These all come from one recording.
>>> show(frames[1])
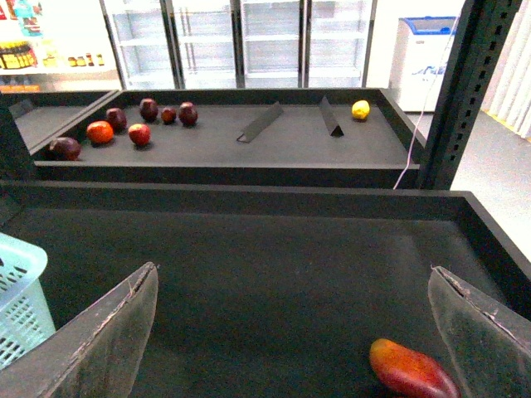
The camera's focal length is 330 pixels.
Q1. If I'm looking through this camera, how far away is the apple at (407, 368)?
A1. 44.1 cm

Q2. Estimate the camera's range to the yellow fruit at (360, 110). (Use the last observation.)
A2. 131.3 cm

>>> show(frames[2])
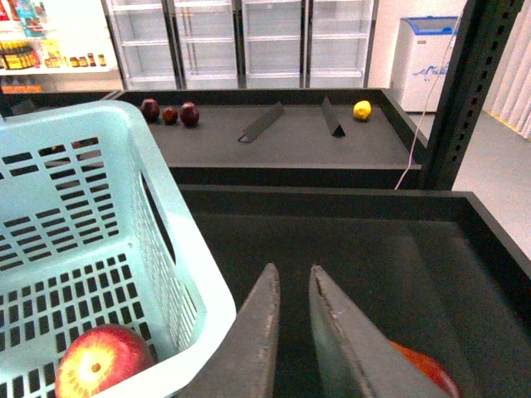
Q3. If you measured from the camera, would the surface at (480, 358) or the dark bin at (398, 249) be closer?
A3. the surface at (480, 358)

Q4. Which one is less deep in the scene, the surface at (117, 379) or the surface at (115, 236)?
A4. the surface at (117, 379)

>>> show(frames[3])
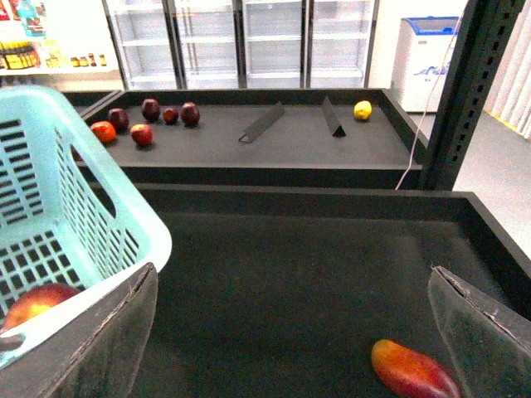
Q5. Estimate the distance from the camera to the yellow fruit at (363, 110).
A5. 130.0 cm

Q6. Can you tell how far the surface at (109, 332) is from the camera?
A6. 7.3 cm

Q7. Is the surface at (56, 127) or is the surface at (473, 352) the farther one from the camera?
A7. the surface at (56, 127)

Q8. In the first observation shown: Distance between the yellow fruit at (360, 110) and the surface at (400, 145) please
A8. 26.9 cm

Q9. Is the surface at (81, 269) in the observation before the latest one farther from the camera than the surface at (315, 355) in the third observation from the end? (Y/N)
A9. N

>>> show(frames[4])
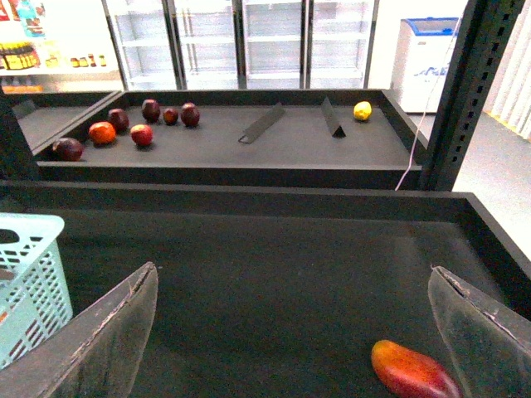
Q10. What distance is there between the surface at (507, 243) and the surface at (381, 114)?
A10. 90.8 cm

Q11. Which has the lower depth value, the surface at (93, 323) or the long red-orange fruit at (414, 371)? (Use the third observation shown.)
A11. the surface at (93, 323)

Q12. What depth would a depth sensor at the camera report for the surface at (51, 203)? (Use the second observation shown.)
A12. 36.2 cm

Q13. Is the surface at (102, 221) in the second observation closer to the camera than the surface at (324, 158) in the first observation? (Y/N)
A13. Y

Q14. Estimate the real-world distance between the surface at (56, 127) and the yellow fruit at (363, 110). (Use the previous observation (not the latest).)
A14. 114.8 cm

